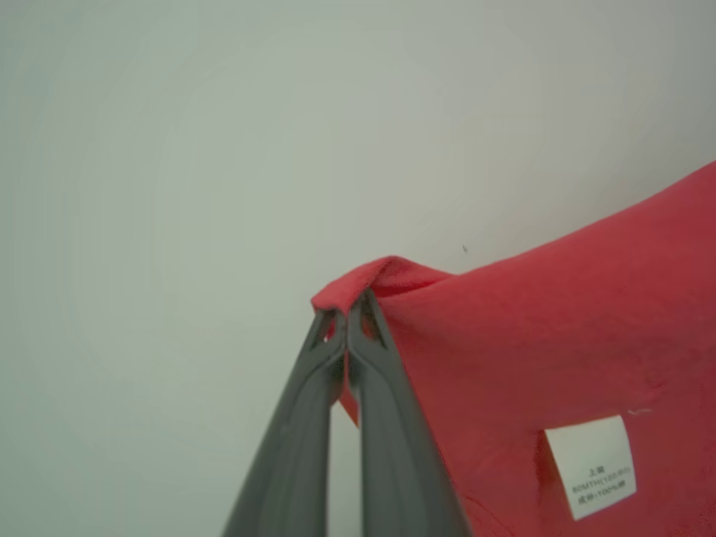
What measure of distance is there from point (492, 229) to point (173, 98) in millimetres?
312

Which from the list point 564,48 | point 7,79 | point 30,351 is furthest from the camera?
point 564,48

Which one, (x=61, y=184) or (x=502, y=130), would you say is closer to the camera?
(x=61, y=184)

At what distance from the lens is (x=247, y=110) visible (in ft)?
0.943

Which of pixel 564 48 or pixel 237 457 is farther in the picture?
pixel 564 48

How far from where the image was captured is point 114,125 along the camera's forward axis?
0.861 ft

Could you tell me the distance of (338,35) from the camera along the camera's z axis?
0.294 m

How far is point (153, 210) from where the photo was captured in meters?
0.285

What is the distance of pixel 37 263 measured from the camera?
0.269 meters

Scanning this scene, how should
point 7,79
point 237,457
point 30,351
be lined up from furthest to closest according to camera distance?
point 237,457 > point 30,351 > point 7,79

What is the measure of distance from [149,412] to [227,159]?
0.246 metres

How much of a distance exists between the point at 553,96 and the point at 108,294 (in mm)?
492

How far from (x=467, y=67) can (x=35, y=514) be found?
1.992 ft

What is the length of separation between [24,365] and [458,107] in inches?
18.07

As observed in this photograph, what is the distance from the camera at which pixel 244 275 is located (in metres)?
0.319

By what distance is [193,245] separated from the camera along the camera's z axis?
0.302 metres

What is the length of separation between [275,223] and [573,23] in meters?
0.388

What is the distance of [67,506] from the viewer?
316 millimetres

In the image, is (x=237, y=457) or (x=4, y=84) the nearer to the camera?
(x=4, y=84)

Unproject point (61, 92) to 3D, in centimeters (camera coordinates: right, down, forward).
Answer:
(-21.7, -13.0, 24.7)

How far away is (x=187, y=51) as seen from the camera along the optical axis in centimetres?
26.6

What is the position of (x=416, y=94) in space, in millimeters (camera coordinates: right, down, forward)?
(52, -157, 329)

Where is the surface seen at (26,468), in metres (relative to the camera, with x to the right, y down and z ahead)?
(-0.314, 0.189, 0.299)
